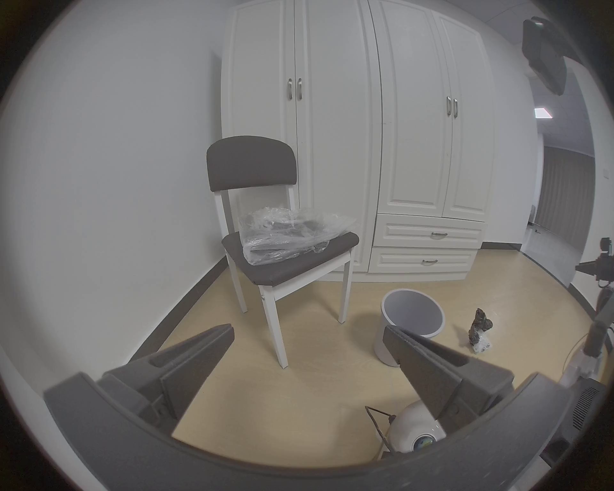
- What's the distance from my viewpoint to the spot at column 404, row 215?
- 30.8 inches.
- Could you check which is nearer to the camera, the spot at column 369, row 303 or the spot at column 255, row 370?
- The spot at column 255, row 370.
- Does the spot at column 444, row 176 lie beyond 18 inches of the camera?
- Yes.
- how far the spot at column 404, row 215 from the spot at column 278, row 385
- 37.3 inches.
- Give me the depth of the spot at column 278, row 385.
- 18.7 inches.
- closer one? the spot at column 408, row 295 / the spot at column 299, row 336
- The spot at column 408, row 295.
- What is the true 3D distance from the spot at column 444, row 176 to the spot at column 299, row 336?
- 42.3 inches.
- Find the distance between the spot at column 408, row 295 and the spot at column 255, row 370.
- 25.8 inches.
